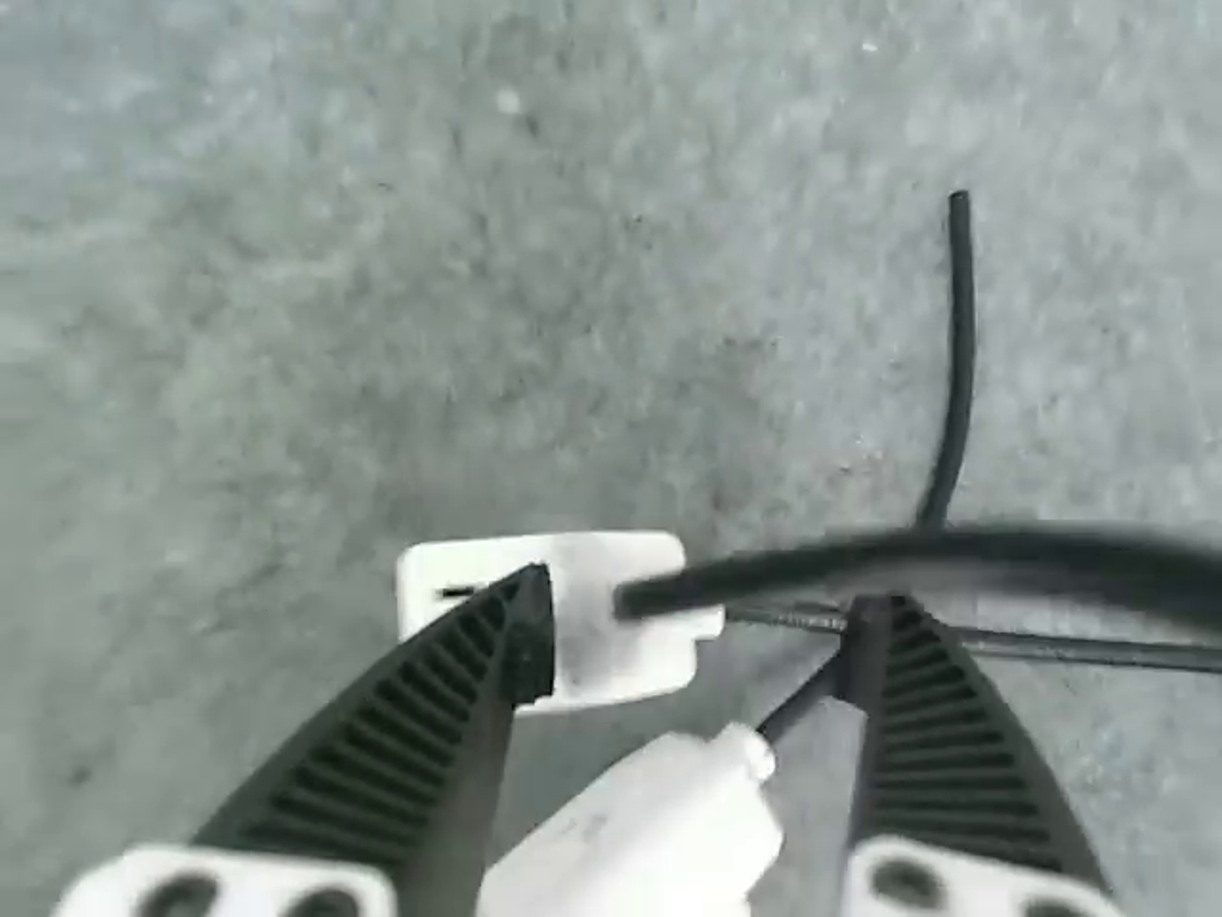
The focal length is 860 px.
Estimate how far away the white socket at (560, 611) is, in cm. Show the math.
Actual size ≈ 3.1 cm
Opposite edges: (555, 534), (568, 711)
Size in the image = √((568 − 555)² + (711 − 534)²) = 177 px
Distance = focal length × actual size ÷ size in the image = 860 × 3.1 ÷ 177 = 15.1 cm
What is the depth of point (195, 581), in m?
0.16
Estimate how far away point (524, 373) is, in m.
0.17
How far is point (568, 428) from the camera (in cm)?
16.8
